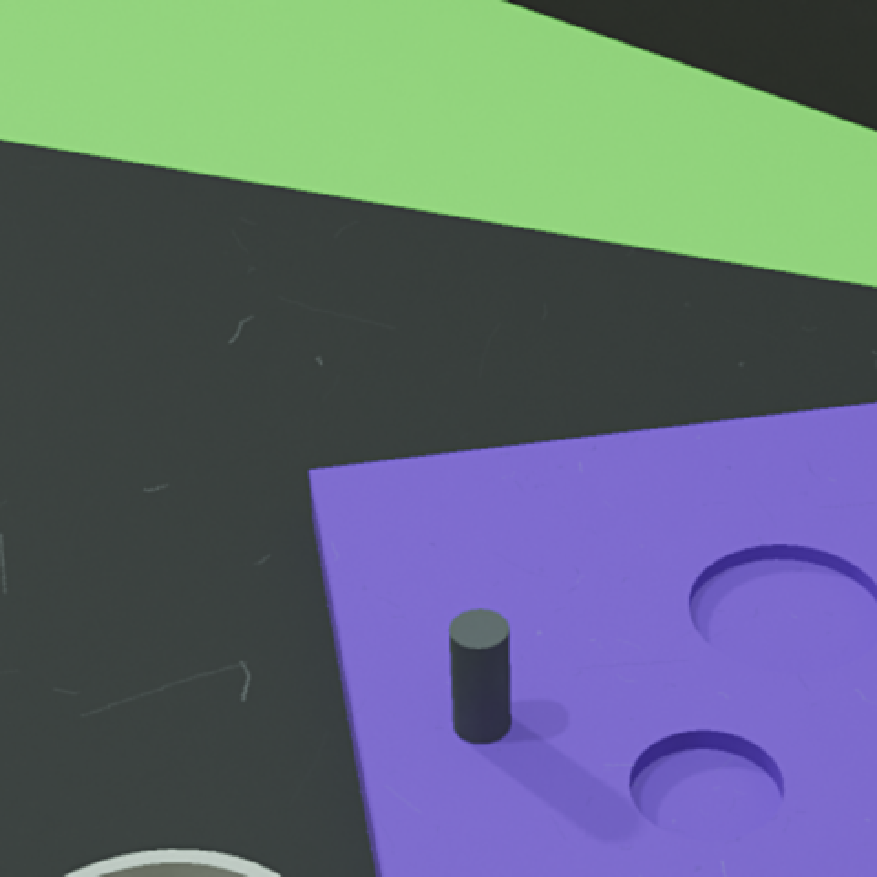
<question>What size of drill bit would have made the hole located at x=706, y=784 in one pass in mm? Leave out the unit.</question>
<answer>24</answer>
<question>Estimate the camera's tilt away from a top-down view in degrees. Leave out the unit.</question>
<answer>55</answer>
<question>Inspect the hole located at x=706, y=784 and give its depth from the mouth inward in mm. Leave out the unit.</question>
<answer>4</answer>
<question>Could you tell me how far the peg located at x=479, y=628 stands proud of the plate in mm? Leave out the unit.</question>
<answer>20</answer>
